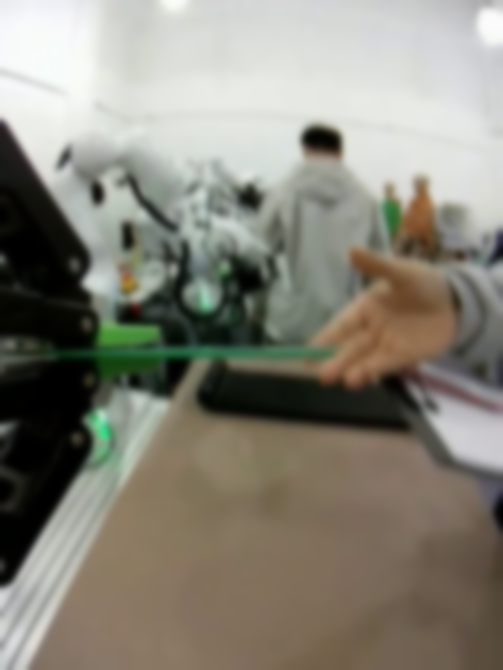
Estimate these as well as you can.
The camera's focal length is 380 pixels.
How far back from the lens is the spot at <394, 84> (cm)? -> I'd estimate 365.1 cm.
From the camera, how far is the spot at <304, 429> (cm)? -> Depth: 71.7 cm.
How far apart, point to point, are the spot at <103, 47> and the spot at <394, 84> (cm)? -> The distance is about 354.9 cm.
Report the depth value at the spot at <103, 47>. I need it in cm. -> Maybe 331.3 cm.
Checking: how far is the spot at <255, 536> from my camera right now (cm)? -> That's 46.7 cm.
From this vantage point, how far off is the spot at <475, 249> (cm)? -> About 426.2 cm.
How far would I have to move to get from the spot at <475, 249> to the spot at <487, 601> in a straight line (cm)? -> Around 503.4 cm, point to point.
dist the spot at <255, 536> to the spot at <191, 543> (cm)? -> ~8.7 cm
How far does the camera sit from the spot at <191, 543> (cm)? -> About 44.9 cm from the camera.
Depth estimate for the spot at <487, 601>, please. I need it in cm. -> It's 32.2 cm away.
